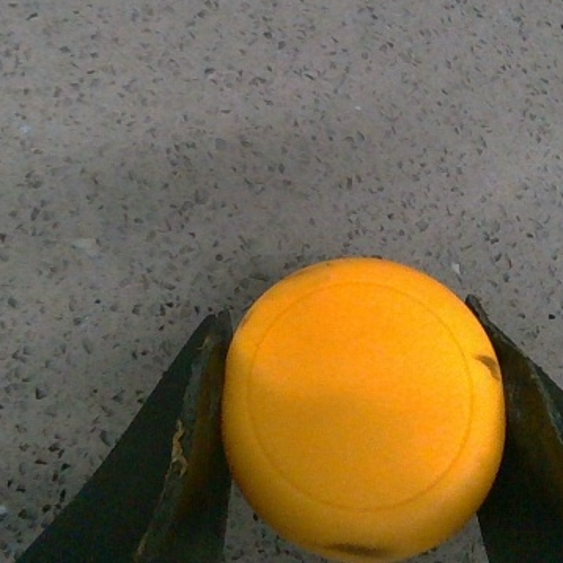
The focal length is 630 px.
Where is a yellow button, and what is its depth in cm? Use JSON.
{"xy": [364, 406], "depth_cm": 7.9}
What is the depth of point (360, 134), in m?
0.18
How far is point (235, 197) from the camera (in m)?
0.17
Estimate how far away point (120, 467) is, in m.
0.07
